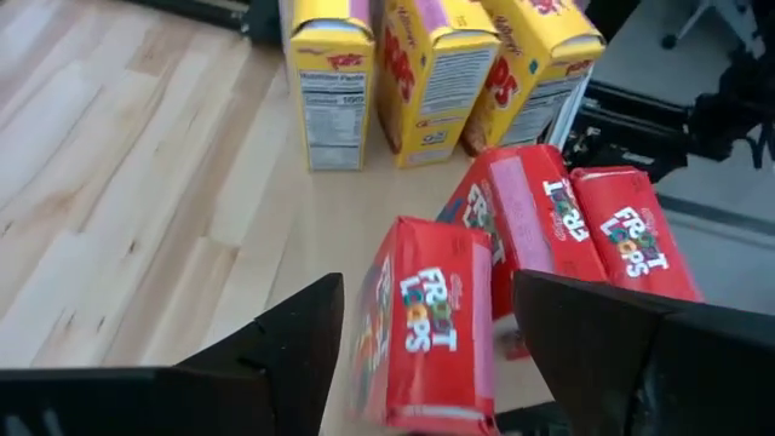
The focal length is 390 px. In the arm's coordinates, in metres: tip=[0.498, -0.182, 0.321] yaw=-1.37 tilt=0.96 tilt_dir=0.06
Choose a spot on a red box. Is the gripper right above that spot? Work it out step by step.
Red box: pixel (423, 327)
Going straight down, the gripper lands at: (404, 324)
Gap right in the image ≈ 0.006 m
Gap up in the image ≈ -0.001 m
Image right, in the arm's axes = (cos(yaw), sin(yaw)) = (cos(-1.37), sin(-1.37)) = (0.199, -0.980)
Image up, in the arm's axes = (-sin(yaw), cos(yaw)) = (0.980, 0.199)
Move = gap right · image right + gap up · image up = 0.006 · (0.199, -0.980) + (-0.001) · (0.980, 0.199) = (0.000, -0.006) m
New position = tip + move = (0.498, -0.182) + (0.000, -0.006) = (0.498, -0.188) m
Length of the move = √(0.000² + (-0.006)²) = 0.006 m
Lined up (within 0.02 m)? 0.006 < 0.02, so yes
